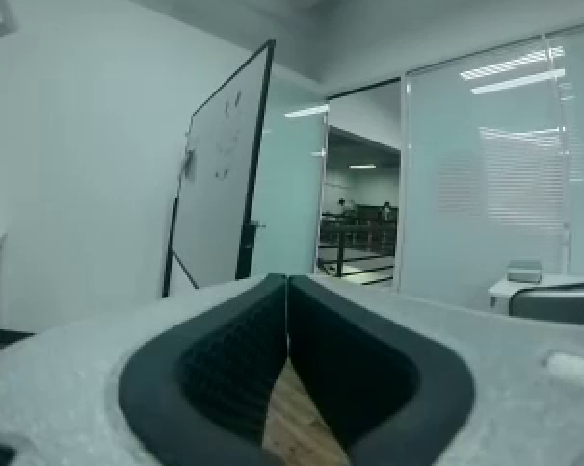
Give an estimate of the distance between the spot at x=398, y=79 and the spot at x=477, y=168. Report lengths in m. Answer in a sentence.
That's roughly 1.02 m.
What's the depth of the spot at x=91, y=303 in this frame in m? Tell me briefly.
Depth: 1.80 m.
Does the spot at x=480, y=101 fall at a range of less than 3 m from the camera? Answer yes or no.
yes
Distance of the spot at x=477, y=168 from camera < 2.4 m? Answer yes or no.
yes
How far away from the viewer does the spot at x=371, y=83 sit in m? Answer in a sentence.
The camera is 2.33 m from the spot at x=371, y=83.
